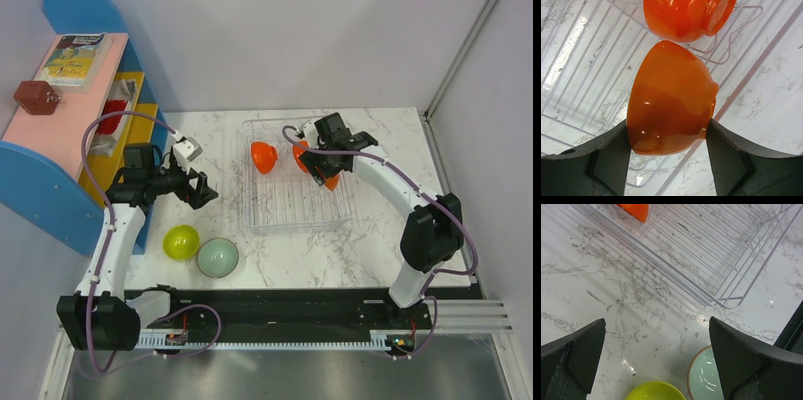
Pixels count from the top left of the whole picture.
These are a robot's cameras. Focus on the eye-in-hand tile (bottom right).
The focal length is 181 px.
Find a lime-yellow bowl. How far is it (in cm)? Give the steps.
Pixel: (655, 396)
Edges: (628, 395), (683, 395)
Span in the image = 683 - 628 = 55 px
Real span ≈ 8.8 cm
Depth = focal length · real span / span in the image = 181 · 8.8 / 55 = 29.0 cm
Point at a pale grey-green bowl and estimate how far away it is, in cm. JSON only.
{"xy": [707, 382], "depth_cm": 32.4}
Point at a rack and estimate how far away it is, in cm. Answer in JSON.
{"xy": [706, 249], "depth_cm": 40.0}
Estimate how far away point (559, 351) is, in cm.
8.3
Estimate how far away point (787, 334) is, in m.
0.383
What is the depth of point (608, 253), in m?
0.379
